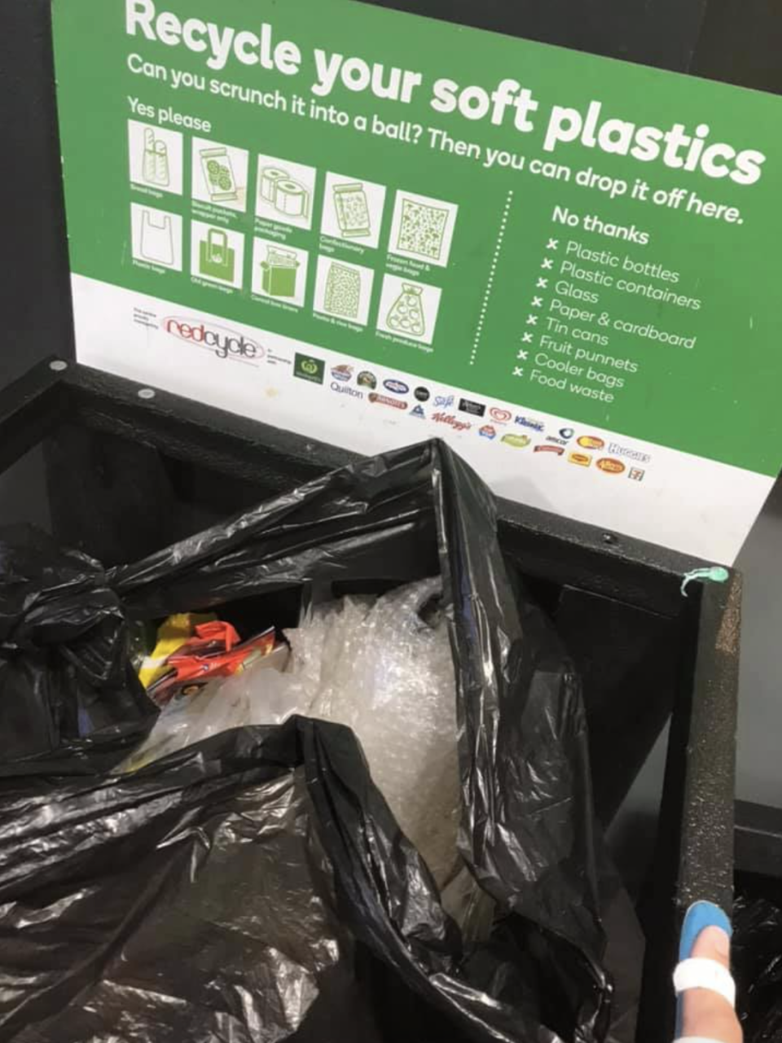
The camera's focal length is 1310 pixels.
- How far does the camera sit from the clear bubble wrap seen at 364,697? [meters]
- 0.986 meters.
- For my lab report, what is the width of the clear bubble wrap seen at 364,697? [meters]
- 0.190 meters.
